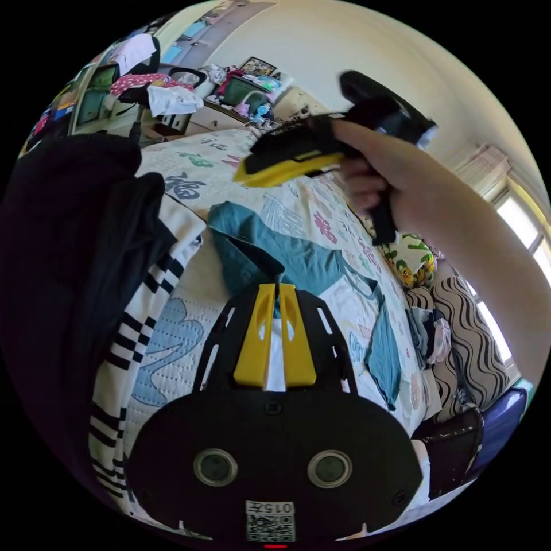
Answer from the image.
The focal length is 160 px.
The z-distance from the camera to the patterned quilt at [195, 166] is 297 mm.
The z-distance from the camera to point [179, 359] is 137 mm.
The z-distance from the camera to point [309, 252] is 372 mm.
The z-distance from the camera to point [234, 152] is 472 mm.
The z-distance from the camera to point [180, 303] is 166 mm.
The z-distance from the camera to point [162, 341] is 136 mm.
